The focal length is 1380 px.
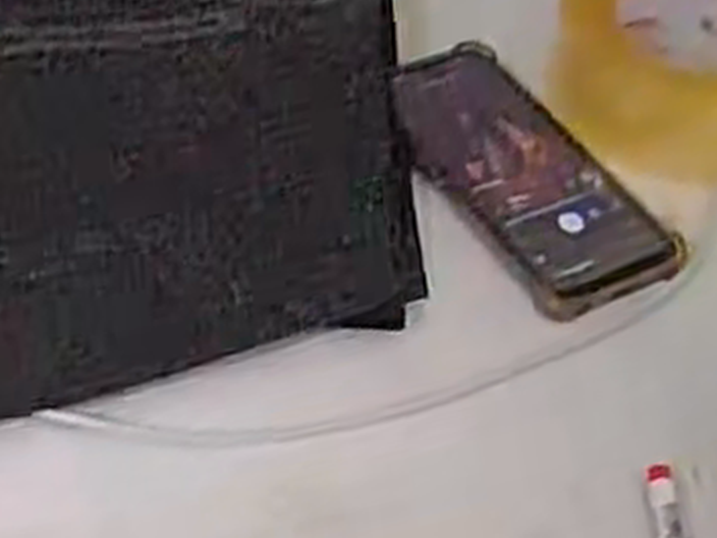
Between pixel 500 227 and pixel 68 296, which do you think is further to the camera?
pixel 500 227

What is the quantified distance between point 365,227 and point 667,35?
8.10 inches

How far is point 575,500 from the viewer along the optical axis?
54.6 centimetres

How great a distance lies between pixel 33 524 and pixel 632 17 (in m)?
0.40

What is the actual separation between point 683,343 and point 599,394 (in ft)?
0.15

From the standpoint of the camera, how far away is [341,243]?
1.974 ft

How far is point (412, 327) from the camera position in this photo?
1.925 ft

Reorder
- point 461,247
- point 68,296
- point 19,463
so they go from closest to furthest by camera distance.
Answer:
point 19,463 → point 68,296 → point 461,247

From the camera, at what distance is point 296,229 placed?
601mm

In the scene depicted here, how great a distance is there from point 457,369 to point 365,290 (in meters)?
0.05

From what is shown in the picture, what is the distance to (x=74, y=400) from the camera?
0.53m

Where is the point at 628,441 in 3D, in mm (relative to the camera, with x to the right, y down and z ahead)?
(109, 70, 567)

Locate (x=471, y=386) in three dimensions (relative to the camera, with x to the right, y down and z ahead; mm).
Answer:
(47, 49, 577)

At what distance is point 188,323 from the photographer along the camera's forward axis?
563 mm

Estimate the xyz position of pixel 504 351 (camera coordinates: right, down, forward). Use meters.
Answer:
(0.062, 0.035, 0.591)

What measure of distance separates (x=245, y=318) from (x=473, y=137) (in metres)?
0.16

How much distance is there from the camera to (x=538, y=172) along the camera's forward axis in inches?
25.66

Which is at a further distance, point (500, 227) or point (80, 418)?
point (500, 227)

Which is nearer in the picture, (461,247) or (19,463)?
(19,463)

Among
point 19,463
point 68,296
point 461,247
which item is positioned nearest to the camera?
point 19,463

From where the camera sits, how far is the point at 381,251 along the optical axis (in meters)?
0.60

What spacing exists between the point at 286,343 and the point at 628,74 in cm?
23.6

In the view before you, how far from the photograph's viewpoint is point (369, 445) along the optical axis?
0.54m
